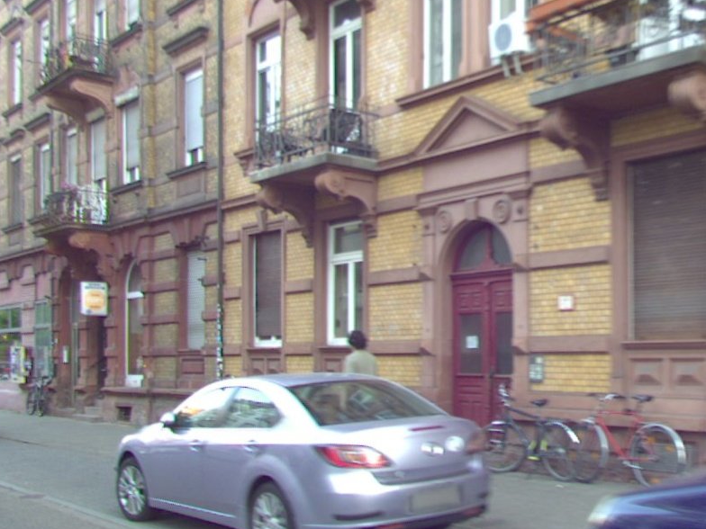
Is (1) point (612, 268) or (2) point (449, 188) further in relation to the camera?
(2) point (449, 188)

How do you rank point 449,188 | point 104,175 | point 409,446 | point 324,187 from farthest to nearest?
point 104,175
point 324,187
point 449,188
point 409,446

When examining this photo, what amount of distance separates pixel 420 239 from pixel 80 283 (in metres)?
13.1

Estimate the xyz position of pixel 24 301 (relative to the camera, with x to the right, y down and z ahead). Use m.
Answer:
(-9.27, 1.13, 28.18)

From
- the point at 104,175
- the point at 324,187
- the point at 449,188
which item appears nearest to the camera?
the point at 449,188

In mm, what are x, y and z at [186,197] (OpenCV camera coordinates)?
(-3347, -1328, 19938)

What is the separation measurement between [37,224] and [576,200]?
20.4 meters

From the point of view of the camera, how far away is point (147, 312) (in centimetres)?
2102

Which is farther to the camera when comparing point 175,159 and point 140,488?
point 175,159

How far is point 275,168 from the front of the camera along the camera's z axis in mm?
15676

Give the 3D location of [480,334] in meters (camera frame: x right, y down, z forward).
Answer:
(1.94, 1.03, 13.56)

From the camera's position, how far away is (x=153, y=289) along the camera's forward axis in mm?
21082

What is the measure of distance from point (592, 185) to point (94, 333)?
54.0 ft

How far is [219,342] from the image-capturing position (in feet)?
59.9

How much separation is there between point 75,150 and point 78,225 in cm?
373

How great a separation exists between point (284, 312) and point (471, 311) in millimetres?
4620

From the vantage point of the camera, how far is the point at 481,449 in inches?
285

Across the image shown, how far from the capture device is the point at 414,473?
677 cm

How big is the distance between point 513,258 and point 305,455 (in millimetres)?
5754

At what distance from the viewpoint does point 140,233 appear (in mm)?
21284

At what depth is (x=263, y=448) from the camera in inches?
284

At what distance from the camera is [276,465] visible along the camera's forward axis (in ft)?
23.2

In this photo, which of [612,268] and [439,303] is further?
[439,303]
